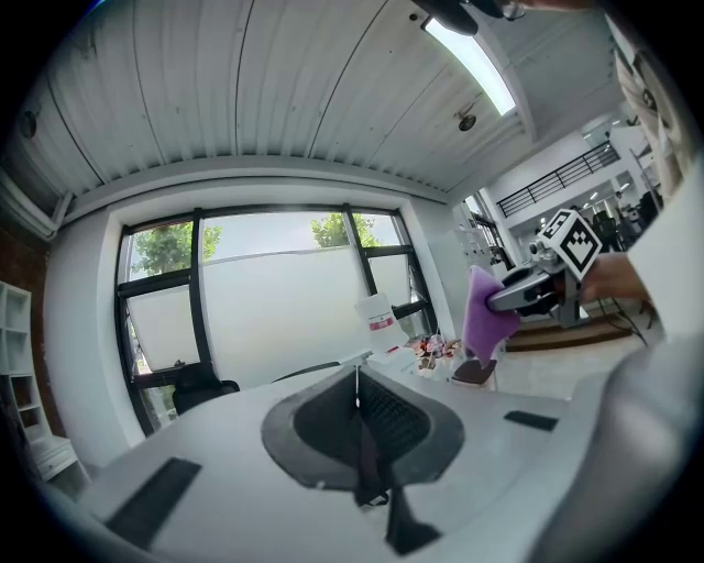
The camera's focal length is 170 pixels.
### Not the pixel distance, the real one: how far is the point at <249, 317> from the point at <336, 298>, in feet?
2.9

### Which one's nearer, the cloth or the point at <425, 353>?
cloth

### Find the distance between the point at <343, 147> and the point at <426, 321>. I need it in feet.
8.2

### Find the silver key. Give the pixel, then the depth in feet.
can't see any silver key

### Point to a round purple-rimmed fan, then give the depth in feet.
not found

